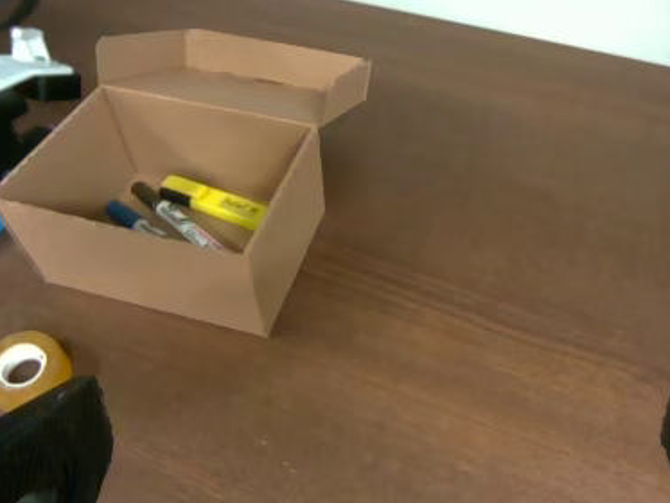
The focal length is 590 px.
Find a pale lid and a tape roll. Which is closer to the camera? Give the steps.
Pale lid: pixel (279, 79), depth ≈ 58.1 cm
Tape roll: pixel (24, 367), depth ≈ 41.5 cm
Comparison: 41.5 < 58.1
Answer: tape roll
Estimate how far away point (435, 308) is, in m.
0.460
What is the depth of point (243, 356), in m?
0.428
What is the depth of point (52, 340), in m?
0.418
